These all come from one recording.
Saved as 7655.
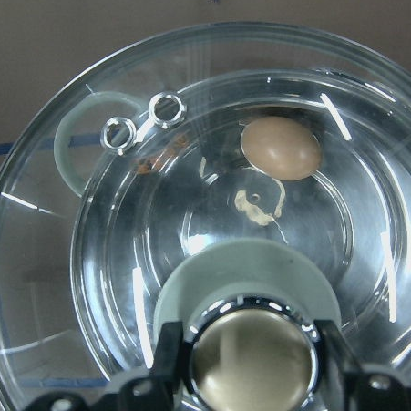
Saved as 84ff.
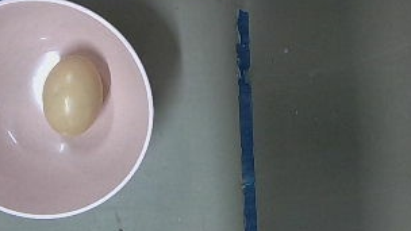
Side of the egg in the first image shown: right.
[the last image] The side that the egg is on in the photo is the left.
